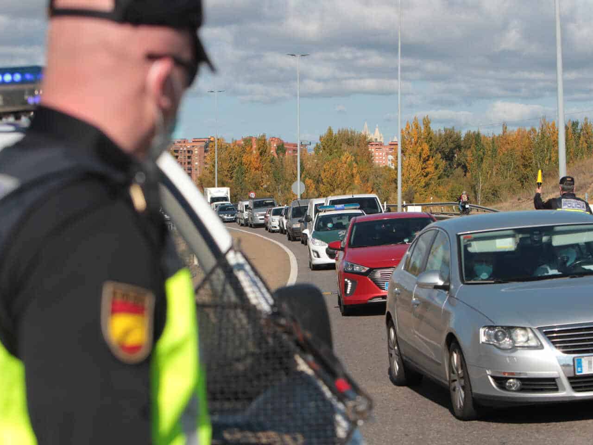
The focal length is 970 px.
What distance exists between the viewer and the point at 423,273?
26.9 ft

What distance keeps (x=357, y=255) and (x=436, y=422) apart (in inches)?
328

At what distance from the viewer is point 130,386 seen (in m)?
1.30

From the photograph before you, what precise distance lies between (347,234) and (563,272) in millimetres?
9106

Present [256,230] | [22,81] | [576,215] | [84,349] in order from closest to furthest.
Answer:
[84,349] < [22,81] < [576,215] < [256,230]

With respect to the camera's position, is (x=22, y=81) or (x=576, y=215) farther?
(x=576, y=215)

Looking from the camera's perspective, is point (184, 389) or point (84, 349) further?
point (184, 389)

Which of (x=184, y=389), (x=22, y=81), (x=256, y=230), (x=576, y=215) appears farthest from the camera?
(x=256, y=230)

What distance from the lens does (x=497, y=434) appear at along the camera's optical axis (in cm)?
712

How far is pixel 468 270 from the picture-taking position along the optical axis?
26.8 ft

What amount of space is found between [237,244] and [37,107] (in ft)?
3.14

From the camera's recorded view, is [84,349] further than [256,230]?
No

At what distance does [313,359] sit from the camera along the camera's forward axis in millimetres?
1949

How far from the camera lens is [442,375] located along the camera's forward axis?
7940 mm

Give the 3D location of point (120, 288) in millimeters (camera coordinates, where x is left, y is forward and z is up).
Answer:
(229, 1269, -86)

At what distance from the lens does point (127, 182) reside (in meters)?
1.39

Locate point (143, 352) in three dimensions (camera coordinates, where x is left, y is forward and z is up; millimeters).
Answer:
(207, 1315, -176)

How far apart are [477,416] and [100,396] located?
6.60m

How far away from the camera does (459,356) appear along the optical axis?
24.7 ft

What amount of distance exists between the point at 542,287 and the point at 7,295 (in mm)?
6837

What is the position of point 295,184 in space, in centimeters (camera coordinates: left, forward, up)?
(5, 6569, 255)

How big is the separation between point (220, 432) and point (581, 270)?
21.9ft

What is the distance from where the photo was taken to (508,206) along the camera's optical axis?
2712 inches
